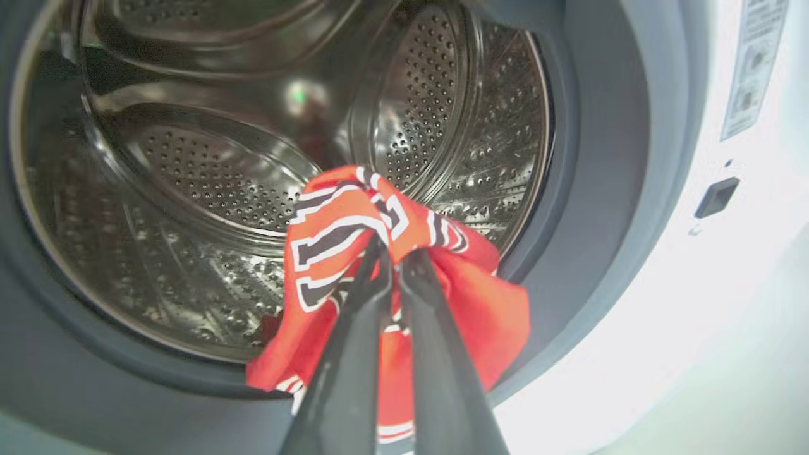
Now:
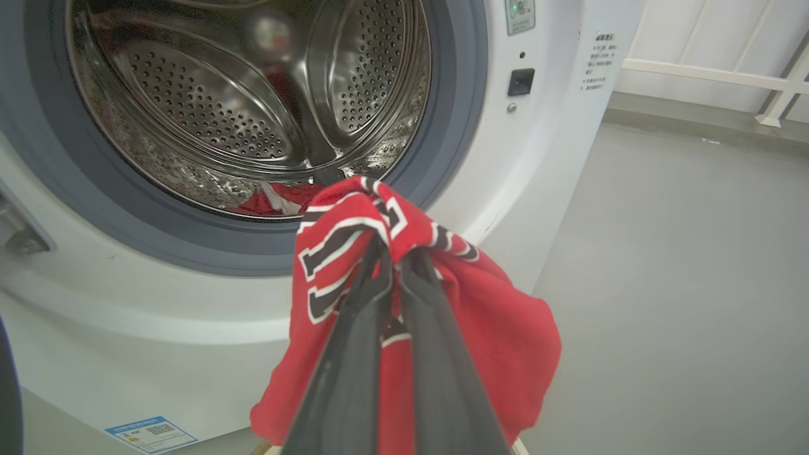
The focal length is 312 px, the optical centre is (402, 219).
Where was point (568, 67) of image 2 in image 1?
[796, 177]
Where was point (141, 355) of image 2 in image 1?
out of view
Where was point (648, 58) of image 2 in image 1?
hidden
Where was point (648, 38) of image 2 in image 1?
hidden
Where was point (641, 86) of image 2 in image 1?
hidden
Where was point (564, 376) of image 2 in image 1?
out of view
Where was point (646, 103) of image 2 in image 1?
hidden
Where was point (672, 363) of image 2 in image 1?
out of view
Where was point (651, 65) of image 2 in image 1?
hidden
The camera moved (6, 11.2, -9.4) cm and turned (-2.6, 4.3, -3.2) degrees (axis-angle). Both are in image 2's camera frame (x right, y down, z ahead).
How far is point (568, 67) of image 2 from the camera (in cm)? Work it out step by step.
In image 1: (796, 177)
Lens distortion: too large to triangulate
Estimated depth ≈ 26.2 cm
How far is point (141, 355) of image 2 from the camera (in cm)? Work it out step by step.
In image 1: out of view, so can't triangulate
Estimated depth ≈ 30.6 cm
